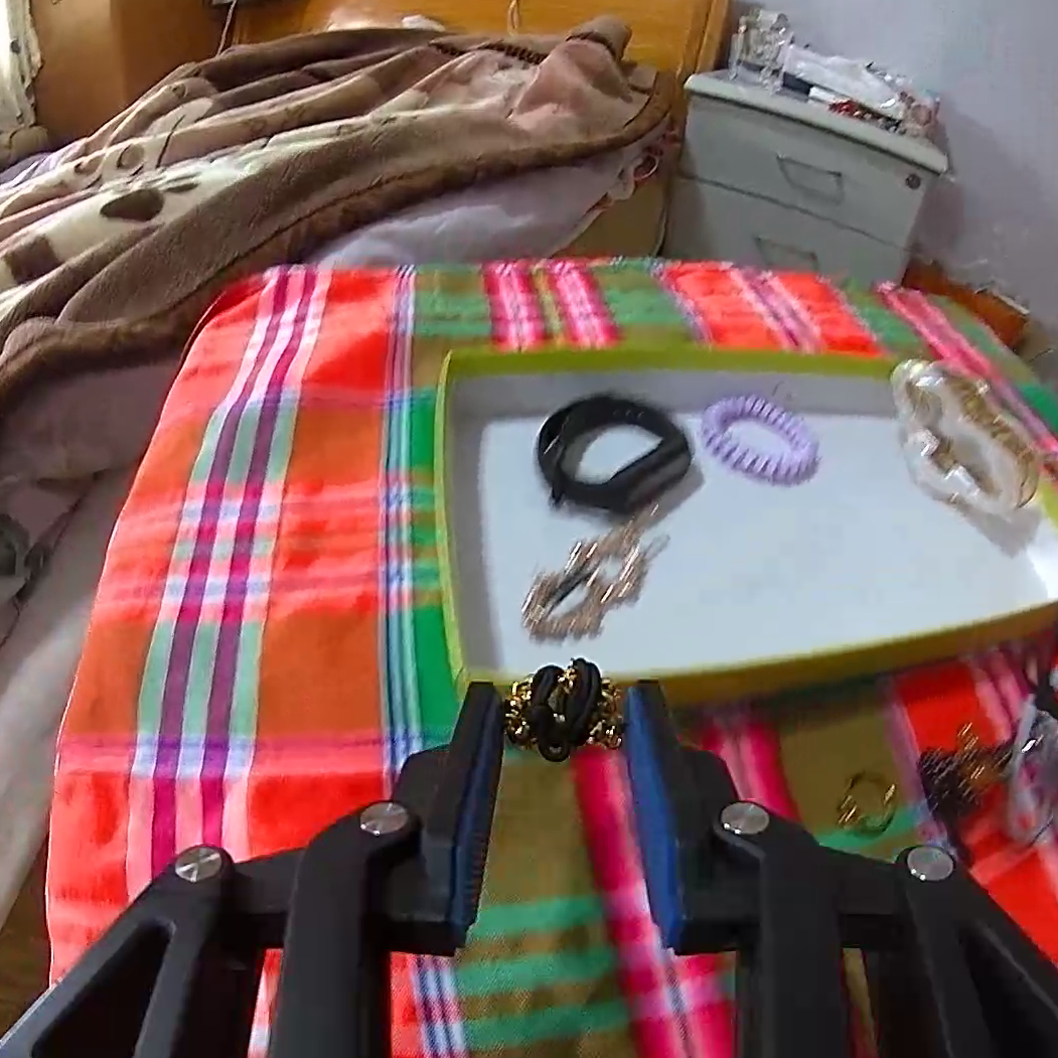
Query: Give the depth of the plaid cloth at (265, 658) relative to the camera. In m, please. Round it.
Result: Depth: 0.18 m.
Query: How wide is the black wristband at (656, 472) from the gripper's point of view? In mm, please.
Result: Close to 60 mm.
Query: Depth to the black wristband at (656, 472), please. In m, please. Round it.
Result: Estimated at 0.23 m.
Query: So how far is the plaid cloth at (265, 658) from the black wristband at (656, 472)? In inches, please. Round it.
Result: Approximately 6 in.
